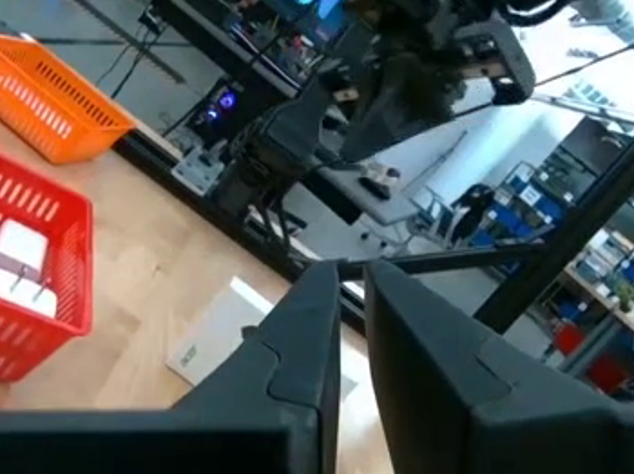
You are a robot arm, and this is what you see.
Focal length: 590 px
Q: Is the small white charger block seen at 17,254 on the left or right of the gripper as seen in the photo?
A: left
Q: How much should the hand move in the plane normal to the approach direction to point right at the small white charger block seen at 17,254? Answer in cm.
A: 18.0 left; 11.2 down
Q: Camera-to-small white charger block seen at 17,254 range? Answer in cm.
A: 35.8
